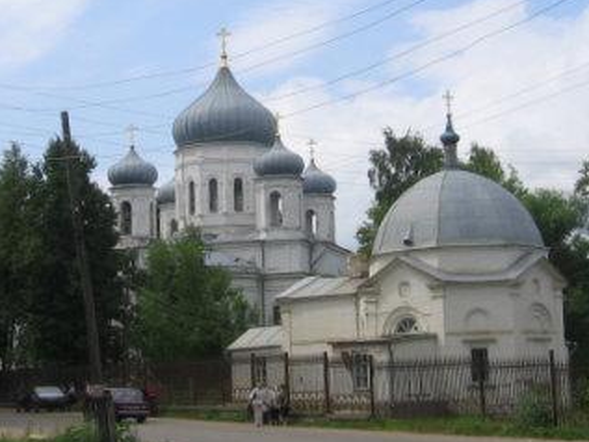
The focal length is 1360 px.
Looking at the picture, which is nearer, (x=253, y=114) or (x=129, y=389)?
(x=129, y=389)

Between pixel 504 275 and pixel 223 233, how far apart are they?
31.5 m

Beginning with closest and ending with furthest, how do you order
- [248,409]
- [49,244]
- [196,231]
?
[248,409] < [49,244] < [196,231]

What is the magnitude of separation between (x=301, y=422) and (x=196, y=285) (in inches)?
1003

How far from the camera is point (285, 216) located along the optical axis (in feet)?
252

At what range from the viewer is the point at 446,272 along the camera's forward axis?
49460 millimetres

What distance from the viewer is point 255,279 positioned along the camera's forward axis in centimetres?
7645

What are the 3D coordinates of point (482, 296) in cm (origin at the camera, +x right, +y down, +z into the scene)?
(670, 268, 4885)

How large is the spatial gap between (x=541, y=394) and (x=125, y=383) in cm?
2445

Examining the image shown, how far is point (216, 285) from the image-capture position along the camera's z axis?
68.4 metres

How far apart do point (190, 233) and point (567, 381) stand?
126 ft

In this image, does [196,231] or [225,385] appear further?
[196,231]

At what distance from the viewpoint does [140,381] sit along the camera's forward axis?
55.6 meters

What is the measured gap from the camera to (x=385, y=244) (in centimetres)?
5188

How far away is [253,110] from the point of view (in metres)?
78.6

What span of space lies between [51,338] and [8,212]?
19.9ft

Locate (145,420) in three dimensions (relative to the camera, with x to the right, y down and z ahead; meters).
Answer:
(-4.78, 6.40, 44.09)

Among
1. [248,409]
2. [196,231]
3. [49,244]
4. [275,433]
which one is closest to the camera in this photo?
[275,433]

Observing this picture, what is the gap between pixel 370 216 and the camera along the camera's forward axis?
73097 millimetres

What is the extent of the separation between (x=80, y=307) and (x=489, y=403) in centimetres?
2483

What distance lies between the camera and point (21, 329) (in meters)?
61.4

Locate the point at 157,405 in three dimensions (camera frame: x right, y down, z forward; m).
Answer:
(-5.21, 7.00, 52.00)

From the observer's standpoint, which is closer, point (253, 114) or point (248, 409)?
point (248, 409)
